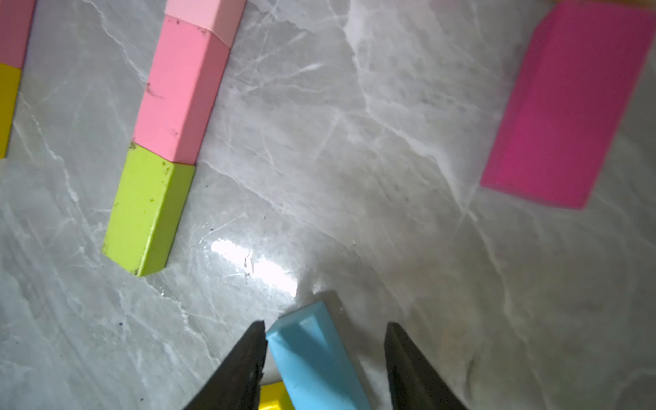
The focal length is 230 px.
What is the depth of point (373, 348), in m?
0.110
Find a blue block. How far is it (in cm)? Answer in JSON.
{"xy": [317, 372], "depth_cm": 9.9}
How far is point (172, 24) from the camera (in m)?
0.110
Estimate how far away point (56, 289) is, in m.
0.158
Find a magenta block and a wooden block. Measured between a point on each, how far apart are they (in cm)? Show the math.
Magenta block: at (190, 60), depth ~ 10.8 cm
Wooden block: at (155, 181), depth ~ 11.6 cm
Gap across the image ~ 5.7 cm
Depth gap = 11.6 - 10.8 = 0.8 cm
Straight-line distance = sqrt(gap across the image**2 + depth gap**2) = sqrt(5.7**2 + 0.8**2) = 5.8 cm
